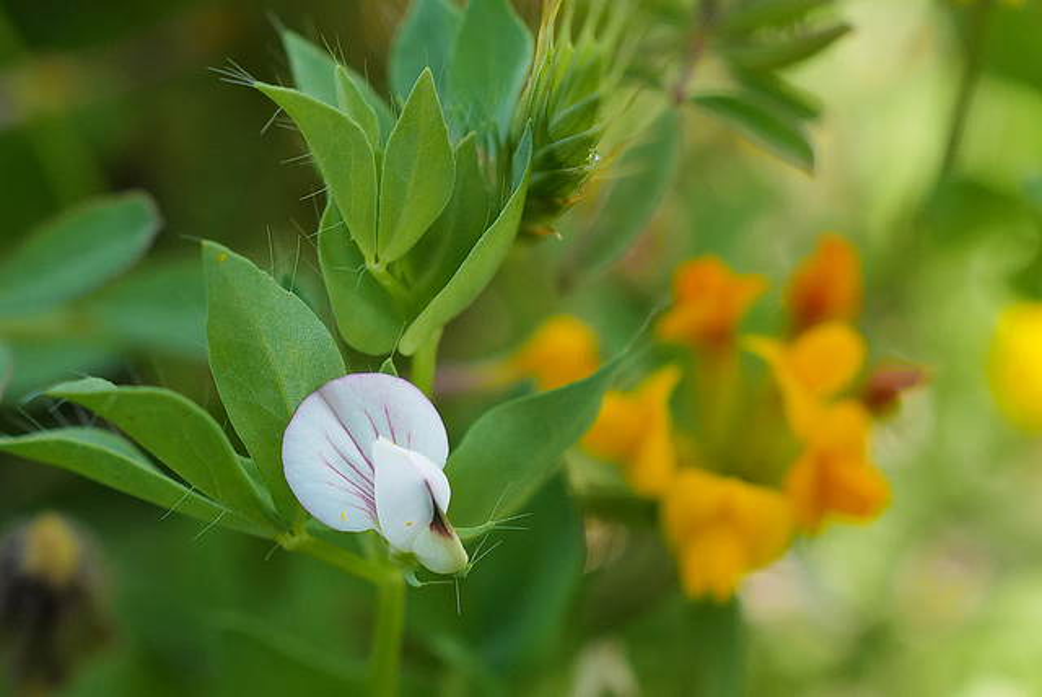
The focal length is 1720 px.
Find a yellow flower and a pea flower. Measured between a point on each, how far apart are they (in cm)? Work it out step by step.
Yellow flower: pixel (722, 530), depth: about 13.9 cm
Pea flower: pixel (375, 466), depth: about 9.8 cm
Offset in the image plane: about 2.6 cm
Depth offset = 13.9 - 9.8 = 4.1 cm
Total distance = sqrt(offset in the image plane^2 + depth offset^2) = sqrt(2.6^2 + 4.1^2) = 4.9 cm
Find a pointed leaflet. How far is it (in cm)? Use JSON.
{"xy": [264, 360], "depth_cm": 10.3}
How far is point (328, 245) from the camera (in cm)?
10.7
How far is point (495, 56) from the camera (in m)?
0.120
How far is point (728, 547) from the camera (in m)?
0.138
